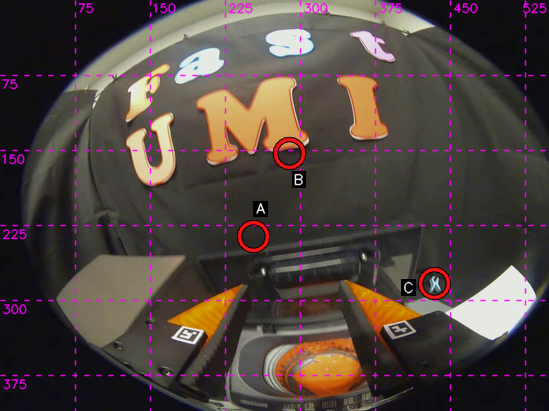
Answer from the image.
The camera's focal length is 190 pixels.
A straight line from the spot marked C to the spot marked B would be 1165 mm long.
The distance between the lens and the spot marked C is 706 mm.
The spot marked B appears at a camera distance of 631 mm.
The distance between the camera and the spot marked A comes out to 747 mm.
